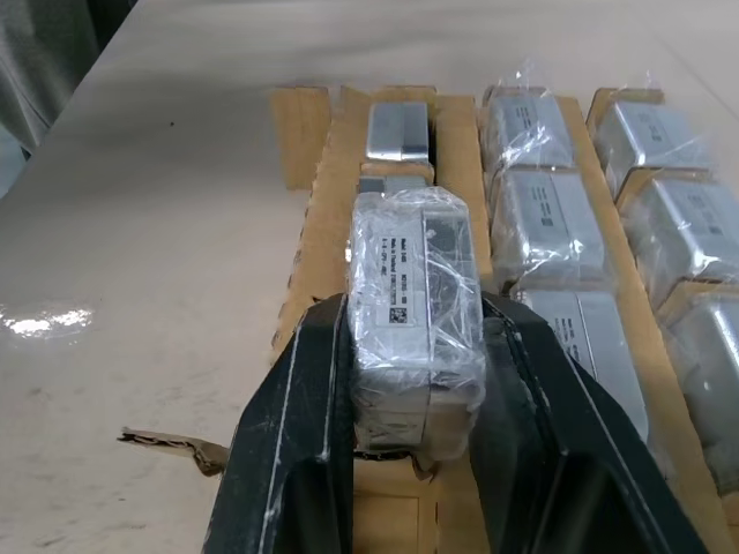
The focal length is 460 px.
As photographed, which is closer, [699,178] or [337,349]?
[337,349]

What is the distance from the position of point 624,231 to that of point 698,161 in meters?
0.035

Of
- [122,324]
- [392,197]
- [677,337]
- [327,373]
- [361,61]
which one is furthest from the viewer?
[361,61]

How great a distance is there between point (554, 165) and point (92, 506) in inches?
6.84

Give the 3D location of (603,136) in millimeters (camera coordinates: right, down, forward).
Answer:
(92, -53, 174)

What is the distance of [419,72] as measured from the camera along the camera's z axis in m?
0.282

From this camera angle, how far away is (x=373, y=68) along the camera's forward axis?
28.7 centimetres

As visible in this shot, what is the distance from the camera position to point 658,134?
15.7 centimetres

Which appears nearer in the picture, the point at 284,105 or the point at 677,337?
the point at 677,337

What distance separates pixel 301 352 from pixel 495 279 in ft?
0.267

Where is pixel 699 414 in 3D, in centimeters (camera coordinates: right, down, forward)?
(8.1, 3.4, 10.9)

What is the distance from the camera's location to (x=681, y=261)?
0.416 feet

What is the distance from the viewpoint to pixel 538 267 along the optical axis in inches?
4.88

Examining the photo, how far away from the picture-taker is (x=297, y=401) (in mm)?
63

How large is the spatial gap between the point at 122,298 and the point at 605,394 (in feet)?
0.558

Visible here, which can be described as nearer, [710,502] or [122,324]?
[710,502]

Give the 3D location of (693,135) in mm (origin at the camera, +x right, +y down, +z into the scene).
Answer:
(115, -49, 157)

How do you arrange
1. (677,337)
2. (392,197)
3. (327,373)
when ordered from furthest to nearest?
(677,337), (392,197), (327,373)

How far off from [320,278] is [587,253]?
0.074 metres

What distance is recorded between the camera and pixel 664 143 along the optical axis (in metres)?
0.154

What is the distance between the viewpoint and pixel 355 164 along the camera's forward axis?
169mm

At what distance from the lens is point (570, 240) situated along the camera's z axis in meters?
0.127

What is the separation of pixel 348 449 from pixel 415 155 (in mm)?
115
